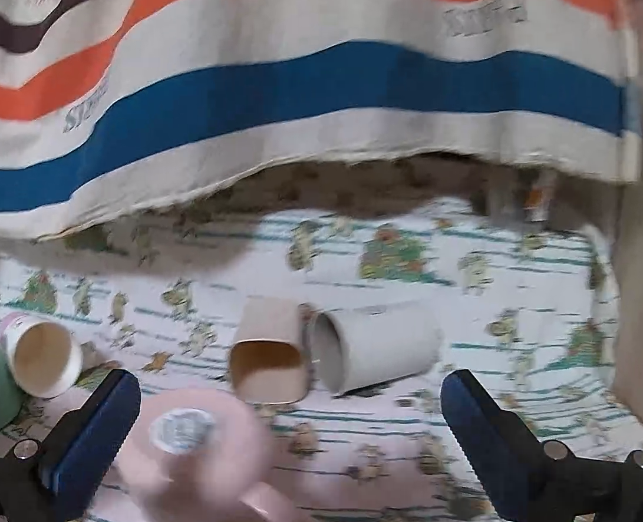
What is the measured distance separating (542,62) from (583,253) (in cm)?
24.4

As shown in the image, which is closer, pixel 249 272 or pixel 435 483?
pixel 435 483

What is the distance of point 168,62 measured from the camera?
0.26 m

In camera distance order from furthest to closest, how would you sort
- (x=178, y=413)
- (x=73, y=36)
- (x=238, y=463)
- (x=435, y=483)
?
(x=73, y=36) > (x=435, y=483) > (x=178, y=413) > (x=238, y=463)

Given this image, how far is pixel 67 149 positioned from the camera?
1.136 ft

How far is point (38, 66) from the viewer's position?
332 millimetres

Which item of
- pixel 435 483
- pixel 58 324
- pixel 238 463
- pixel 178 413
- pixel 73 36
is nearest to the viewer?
pixel 238 463

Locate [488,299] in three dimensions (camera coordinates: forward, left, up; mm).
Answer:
(393, -197, -44)

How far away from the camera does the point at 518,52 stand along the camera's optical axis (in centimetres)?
28.1

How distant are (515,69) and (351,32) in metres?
0.17

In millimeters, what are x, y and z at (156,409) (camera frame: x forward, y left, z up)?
(167, 87, -79)

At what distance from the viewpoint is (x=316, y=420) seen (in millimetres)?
297

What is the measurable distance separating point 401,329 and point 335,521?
0.19 m

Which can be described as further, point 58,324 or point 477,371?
point 477,371

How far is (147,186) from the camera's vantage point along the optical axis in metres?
0.29

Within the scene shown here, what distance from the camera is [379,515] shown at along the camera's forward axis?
19.8cm

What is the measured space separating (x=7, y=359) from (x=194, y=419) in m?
0.24

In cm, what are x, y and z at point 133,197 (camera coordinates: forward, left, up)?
(29.9, 17.3, 6.0)

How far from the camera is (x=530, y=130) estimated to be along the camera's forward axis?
299 millimetres

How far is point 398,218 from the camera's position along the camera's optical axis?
40.2 centimetres

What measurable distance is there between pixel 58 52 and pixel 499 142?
0.55 meters

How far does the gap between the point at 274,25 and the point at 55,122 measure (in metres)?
0.31
